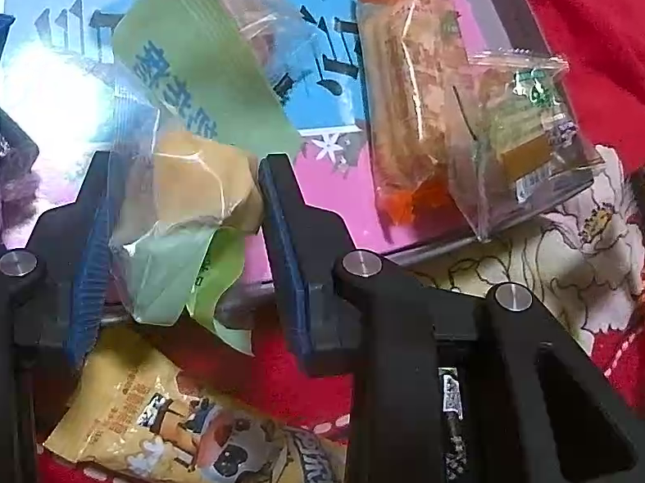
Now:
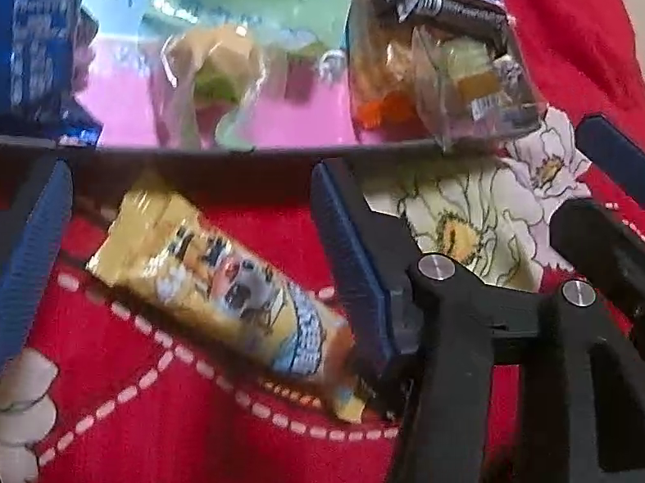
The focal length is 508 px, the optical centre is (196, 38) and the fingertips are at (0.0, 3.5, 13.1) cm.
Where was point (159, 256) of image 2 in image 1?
[130, 429]
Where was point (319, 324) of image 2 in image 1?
[330, 472]
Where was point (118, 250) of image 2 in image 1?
[80, 424]
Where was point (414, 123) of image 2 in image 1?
[450, 211]
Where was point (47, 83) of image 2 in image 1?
out of view
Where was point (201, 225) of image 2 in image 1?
[181, 387]
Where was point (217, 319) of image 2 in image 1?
out of view
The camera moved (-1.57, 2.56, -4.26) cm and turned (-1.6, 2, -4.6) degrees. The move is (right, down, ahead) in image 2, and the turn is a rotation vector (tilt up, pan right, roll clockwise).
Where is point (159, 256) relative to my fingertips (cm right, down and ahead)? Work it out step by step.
In image 1: (130, 429)
Lens distortion: too large to triangulate
Depth ≈ 13.9 cm
Right of the camera ≈ -1.1 cm
Down from the camera ≈ 6.4 cm
From the fingertips = (right, down, depth) − fingertips = (-1.1, 6.4, 13.9) − (0.0, 3.5, 13.1) = (-1.1, 2.9, 0.8) cm
Between the fingers? no
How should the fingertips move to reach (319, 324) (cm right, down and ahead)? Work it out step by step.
In image 1: (330, 472)
Lens distortion: too large to triangulate
Depth ≈ 14.4 cm
Right of the camera ≈ 4.0 cm
Down from the camera ≈ 9.4 cm
From the fingertips = (right, down, depth) − fingertips = (4.0, 9.4, 14.4) − (0.0, 3.5, 13.1) = (4.0, 5.9, 1.3) cm
Between the fingers? no
